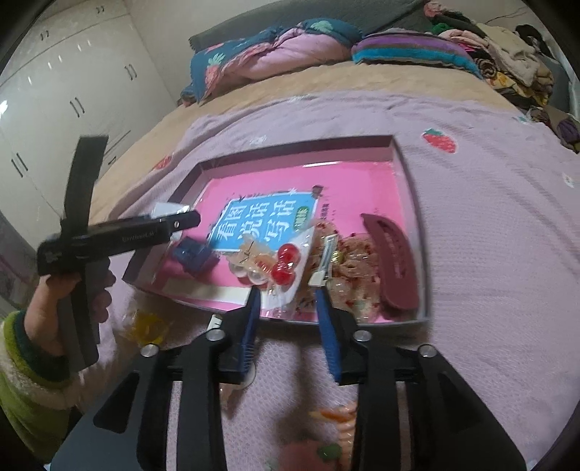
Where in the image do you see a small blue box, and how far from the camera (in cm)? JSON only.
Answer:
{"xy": [192, 254], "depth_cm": 21.7}

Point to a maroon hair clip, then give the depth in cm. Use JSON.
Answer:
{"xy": [393, 260], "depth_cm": 15.0}

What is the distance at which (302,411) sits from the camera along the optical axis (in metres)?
0.121

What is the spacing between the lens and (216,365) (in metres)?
0.064

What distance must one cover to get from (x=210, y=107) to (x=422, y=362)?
45.30 inches

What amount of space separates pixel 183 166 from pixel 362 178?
0.357 metres

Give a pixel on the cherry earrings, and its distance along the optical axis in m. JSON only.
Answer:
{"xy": [285, 262], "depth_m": 0.165}

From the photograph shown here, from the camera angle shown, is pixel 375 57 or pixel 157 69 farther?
pixel 157 69

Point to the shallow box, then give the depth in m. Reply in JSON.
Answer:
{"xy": [298, 145], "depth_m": 0.282}

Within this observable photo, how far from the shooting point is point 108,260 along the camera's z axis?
0.510 ft

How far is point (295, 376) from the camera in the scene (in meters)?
0.140

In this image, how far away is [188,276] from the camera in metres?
0.230

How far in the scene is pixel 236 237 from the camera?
0.801ft

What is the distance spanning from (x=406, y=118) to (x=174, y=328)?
18.16 inches

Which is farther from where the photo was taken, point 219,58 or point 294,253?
point 219,58

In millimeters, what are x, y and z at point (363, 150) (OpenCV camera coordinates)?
(98, -113, 261)

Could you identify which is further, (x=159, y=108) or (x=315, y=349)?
(x=159, y=108)

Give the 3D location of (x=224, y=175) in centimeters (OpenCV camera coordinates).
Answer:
(-10.2, -10.2, 34.2)

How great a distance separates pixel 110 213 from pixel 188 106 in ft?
4.110

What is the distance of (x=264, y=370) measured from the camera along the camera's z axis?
0.486ft

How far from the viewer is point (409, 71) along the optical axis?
0.564 m
